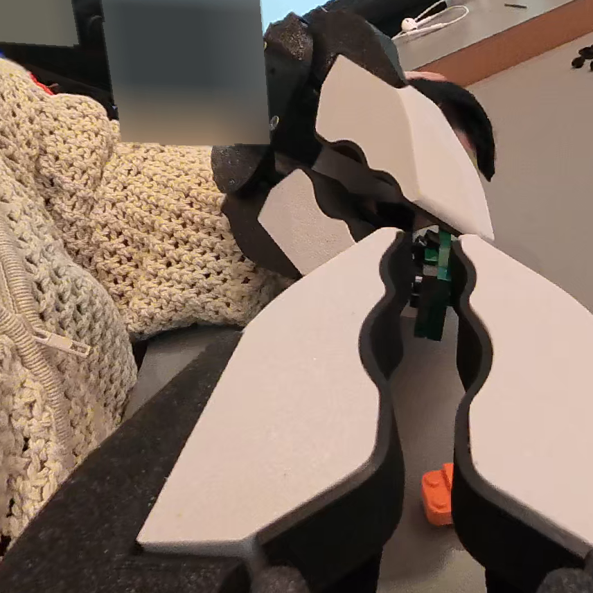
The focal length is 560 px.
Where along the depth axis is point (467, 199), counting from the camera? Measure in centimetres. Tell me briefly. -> About 14.0 cm from the camera.
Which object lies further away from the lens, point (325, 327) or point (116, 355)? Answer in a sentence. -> That's point (116, 355).
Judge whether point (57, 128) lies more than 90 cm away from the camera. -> No
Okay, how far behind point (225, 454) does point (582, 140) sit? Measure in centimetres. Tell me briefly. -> Around 22.5 cm, I think.
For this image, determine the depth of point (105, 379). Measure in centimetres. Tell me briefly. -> Around 29.7 cm.
